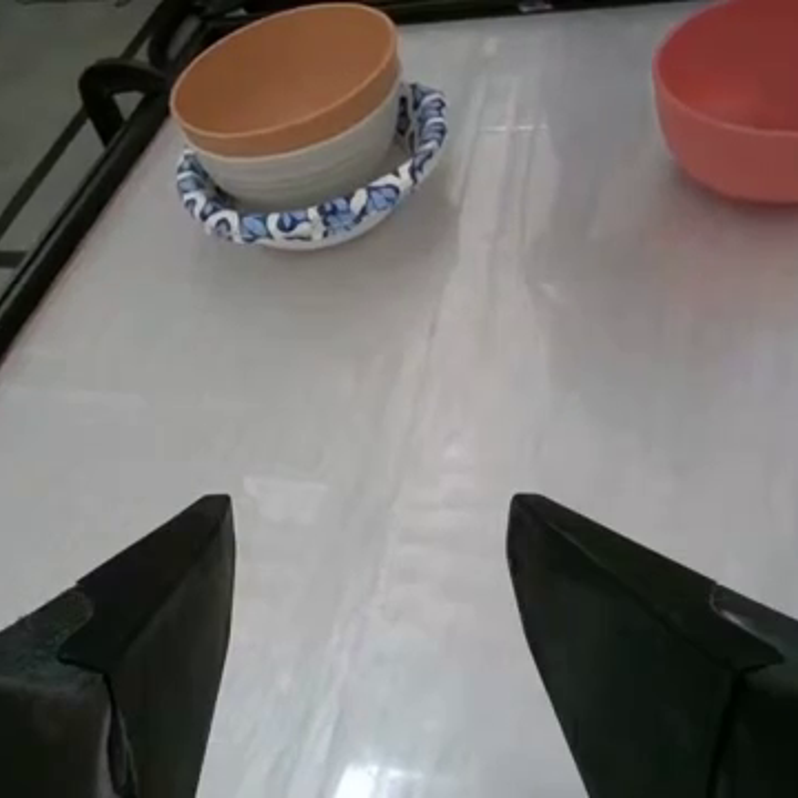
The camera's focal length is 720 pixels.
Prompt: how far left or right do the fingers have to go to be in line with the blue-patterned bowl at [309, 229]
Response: From here, 9 millimeters to the left.

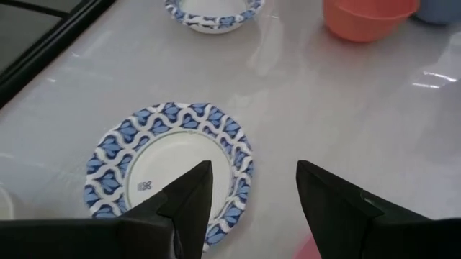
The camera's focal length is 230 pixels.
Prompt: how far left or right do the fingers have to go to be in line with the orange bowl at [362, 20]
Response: From here, 209 millimeters to the right.

